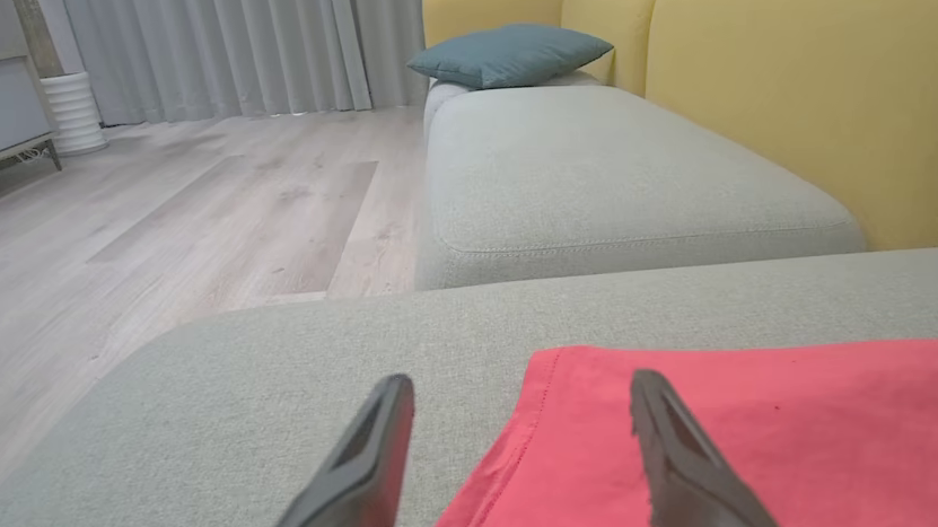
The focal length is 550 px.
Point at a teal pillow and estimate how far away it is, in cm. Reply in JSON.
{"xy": [511, 55], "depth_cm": 159.4}
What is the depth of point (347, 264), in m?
1.439
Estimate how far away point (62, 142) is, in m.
2.655
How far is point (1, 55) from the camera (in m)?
2.123
